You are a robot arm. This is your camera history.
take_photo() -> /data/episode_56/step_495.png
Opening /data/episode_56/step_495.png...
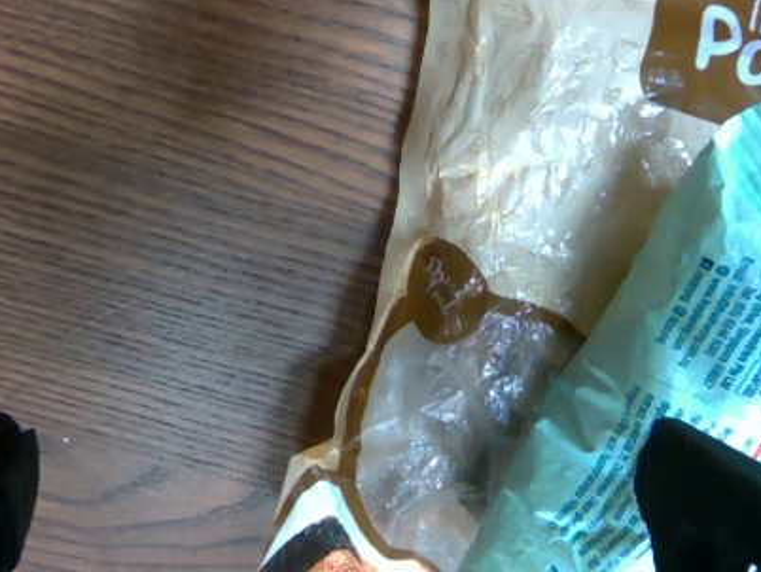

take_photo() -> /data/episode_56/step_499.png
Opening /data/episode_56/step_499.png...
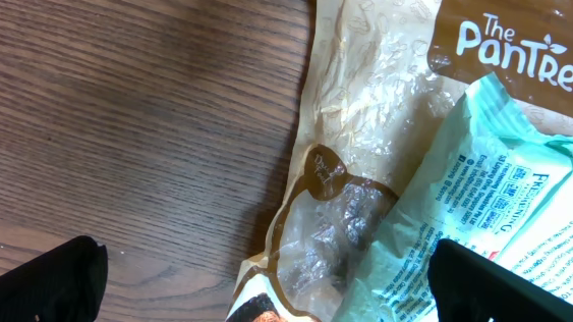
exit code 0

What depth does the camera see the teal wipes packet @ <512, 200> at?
91 millimetres
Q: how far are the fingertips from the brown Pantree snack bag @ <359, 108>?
65 millimetres
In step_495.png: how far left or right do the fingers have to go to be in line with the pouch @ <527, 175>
41 millimetres to the right
